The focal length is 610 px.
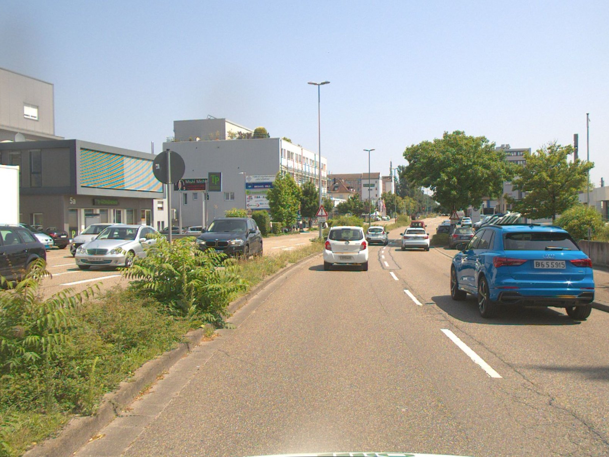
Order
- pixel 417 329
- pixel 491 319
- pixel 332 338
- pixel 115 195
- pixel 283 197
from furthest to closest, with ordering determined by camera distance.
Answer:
1. pixel 283 197
2. pixel 115 195
3. pixel 491 319
4. pixel 417 329
5. pixel 332 338

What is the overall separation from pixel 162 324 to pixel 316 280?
1020 cm

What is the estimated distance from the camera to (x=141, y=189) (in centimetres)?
5328

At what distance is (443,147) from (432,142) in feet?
12.4

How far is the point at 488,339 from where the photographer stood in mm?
8358

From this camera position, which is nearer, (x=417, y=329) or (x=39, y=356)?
(x=39, y=356)

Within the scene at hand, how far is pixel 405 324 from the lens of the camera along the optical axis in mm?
9632

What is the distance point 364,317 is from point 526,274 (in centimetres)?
275

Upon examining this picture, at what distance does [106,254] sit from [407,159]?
39.8m

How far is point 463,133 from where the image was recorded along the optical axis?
50352 millimetres

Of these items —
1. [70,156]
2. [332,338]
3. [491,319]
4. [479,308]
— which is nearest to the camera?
[332,338]

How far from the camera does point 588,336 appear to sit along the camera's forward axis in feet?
27.9

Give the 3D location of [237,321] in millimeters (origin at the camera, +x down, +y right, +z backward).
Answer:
(1429, -1070, -9968)

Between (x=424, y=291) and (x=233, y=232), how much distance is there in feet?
34.6

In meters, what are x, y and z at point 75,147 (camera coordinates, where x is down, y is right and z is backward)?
(-5.48, -16.24, -44.43)

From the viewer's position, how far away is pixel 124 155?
1994 inches

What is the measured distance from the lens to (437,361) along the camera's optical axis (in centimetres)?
690

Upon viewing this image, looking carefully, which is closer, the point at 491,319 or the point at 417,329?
the point at 417,329

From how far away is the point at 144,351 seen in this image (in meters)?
6.54

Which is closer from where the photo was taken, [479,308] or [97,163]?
[479,308]

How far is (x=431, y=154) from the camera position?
156 feet

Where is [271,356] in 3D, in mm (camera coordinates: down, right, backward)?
(1444, -393, -7328)

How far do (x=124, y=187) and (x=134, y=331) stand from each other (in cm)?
4611
